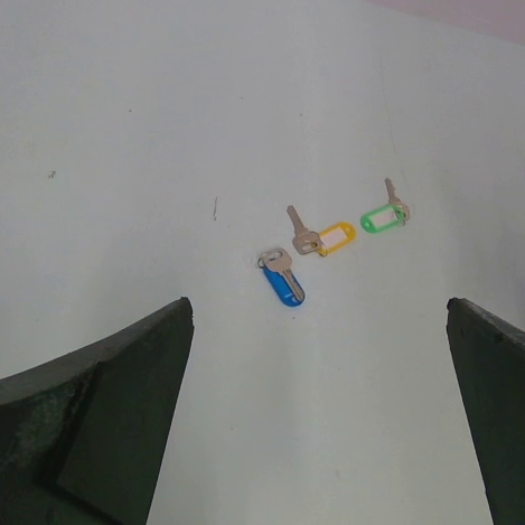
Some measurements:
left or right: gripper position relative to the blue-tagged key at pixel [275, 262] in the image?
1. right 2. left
1.
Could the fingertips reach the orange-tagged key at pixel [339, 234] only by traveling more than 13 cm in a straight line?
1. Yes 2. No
1.
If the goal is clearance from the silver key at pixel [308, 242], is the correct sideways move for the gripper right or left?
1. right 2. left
1.
